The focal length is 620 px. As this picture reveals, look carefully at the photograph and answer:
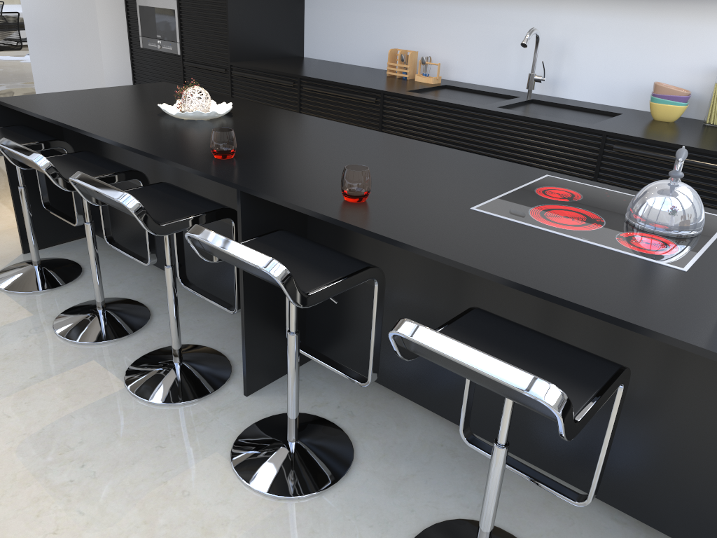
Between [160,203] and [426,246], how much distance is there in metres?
1.04

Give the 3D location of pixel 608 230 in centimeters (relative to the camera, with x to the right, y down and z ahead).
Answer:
(74, -11, 183)

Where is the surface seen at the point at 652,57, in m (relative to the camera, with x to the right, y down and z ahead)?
(1.73, -1.24, 3.65)

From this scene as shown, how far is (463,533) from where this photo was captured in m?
1.82

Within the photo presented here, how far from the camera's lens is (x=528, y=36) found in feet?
12.1

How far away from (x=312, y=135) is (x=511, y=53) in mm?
2094

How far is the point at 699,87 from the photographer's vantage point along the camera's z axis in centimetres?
354

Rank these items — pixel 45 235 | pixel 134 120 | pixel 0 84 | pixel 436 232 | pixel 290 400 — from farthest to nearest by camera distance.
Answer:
pixel 0 84 → pixel 45 235 → pixel 134 120 → pixel 290 400 → pixel 436 232

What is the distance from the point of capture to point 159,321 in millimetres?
2896

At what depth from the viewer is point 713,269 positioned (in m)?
1.61

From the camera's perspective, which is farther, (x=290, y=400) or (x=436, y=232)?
(x=290, y=400)

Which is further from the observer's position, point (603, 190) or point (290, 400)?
point (603, 190)

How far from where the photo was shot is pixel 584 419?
1.22 meters

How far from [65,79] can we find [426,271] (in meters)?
5.36

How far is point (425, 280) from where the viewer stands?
2082mm

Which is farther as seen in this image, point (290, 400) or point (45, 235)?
point (45, 235)

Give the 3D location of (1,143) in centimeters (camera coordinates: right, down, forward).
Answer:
(-139, -49, 242)

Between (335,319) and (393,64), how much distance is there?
8.79ft

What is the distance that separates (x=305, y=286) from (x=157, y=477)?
882mm

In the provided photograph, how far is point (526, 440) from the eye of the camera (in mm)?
2007

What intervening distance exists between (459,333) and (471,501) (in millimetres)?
788

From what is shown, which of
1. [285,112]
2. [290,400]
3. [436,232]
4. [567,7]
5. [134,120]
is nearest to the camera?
[436,232]

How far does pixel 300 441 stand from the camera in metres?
2.10
